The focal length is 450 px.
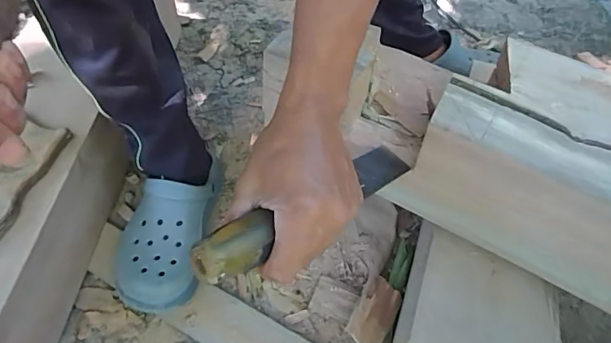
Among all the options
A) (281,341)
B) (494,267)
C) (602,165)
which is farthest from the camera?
(281,341)

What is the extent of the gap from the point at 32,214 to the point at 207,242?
14.20 inches

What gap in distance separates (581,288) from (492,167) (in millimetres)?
152

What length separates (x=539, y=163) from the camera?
14.36 inches

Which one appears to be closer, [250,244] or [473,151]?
[250,244]

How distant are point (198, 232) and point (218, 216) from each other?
3.29 inches

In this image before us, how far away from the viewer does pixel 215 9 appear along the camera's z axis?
38.88 inches

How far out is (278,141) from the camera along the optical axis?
317mm

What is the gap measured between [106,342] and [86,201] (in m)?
0.19

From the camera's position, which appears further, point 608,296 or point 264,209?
point 608,296

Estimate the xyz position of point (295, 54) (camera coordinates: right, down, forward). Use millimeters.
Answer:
(-7, -83, 320)

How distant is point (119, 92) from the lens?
1.776 ft

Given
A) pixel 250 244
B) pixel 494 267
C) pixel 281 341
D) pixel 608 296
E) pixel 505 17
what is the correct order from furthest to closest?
pixel 505 17 → pixel 281 341 → pixel 494 267 → pixel 608 296 → pixel 250 244

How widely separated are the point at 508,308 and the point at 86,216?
541mm

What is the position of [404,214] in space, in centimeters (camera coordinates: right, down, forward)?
(15.8, 6.8, 71.8)

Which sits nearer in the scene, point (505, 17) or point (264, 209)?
point (264, 209)

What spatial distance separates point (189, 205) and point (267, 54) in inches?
10.71

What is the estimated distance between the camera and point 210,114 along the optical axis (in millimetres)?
830

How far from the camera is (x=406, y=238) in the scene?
2.235 feet

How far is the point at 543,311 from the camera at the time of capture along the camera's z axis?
450mm

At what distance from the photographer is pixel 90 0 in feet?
1.50

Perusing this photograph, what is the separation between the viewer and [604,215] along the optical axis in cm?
34.4

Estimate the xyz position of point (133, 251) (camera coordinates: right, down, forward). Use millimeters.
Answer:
(-227, 106, 612)
